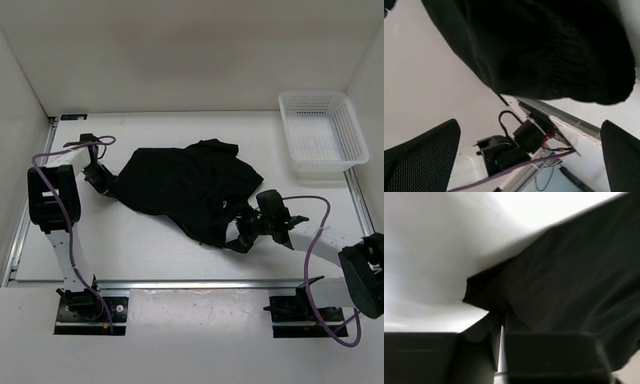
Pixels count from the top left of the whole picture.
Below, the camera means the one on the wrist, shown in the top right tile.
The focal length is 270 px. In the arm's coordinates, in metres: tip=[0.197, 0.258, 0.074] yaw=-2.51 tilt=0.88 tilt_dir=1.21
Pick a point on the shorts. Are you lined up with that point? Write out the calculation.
Shorts: at (528, 27)
Spot straight below the gripper: (603, 52)
Offset right in the image ≈ -0.035 m
Offset up in the image ≈ 0.018 m
Image right, in the arm's axes = (cos(yaw), sin(yaw)) = (cos(-2.51), sin(-2.51)) = (-0.807, -0.590)
Image up, in the arm's axes = (-sin(yaw), cos(yaw)) = (0.590, -0.807)
Move = offset right * image right + offset up * image up = -0.035 * (-0.807, -0.590) + 0.018 * (0.590, -0.807) = (0.039, 0.006) m
Goal = tip + move = (0.197, 0.258) + (0.039, 0.006) = (0.236, 0.264) m
Length of the move = sqrt(0.039^2 + 0.006^2) = 0.039 m
Lined up (within 0.02 m)? 0.039 >= 0.02, so no
